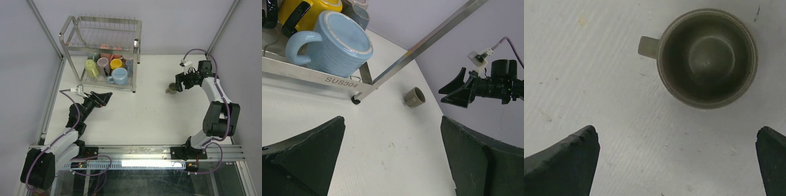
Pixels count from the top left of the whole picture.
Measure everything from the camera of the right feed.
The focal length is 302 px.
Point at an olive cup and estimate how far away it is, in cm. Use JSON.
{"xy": [706, 58], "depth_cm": 24.2}
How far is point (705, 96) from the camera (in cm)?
21.8
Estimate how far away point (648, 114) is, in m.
0.26
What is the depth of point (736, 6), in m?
0.24
